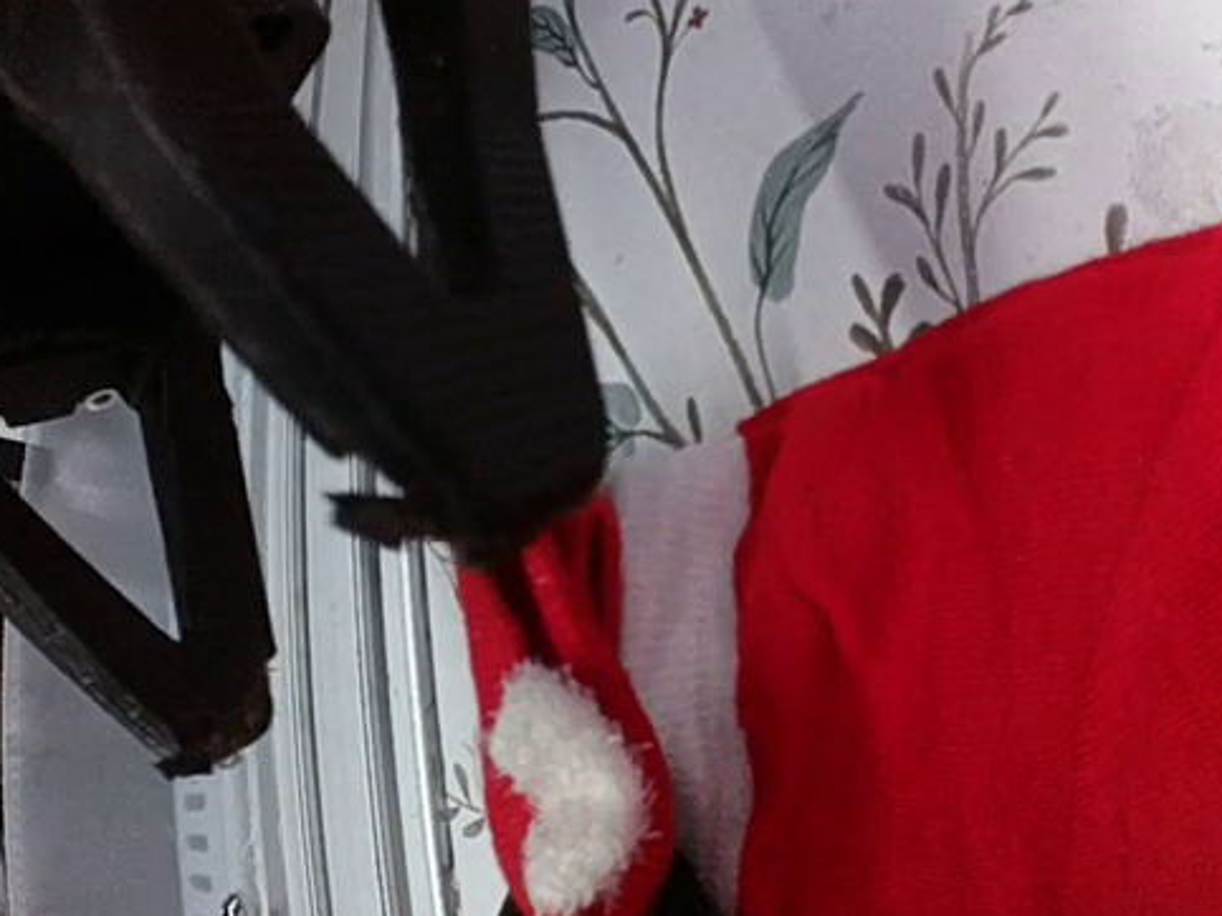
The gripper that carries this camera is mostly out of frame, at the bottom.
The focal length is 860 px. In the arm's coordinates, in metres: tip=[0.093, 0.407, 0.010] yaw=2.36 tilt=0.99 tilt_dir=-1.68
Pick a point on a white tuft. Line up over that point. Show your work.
White tuft: at (567, 757)
Spot straight below the gripper: (651, 864)
Offset right in the image ≈ 0.020 m (as if seen from straight overhead; perspective puts the point's pixel left of the landing spot)
Offset up in the image ≈ 0.018 m
Image right, in the arm's axes = (cos(yaw), sin(yaw)) = (cos(2.36), sin(2.36)) = (-0.710, 0.704)
Image up, in the arm's axes = (-sin(yaw), cos(yaw)) = (-0.704, -0.710)
Move = offset right × image right + offset up × image up = 0.020 × (-0.710, 0.704) + 0.018 × (-0.704, -0.710) = (-0.027, 0.001) m
Goal = tip + move = (0.093, 0.407) + (-0.027, 0.001) = (0.066, 0.408) m
Length of the move = √((-0.027)² + 0.001²) = 0.027 m
Lined up to begin with (within 0.02 m)? 0.027 ≥ 0.02, so no
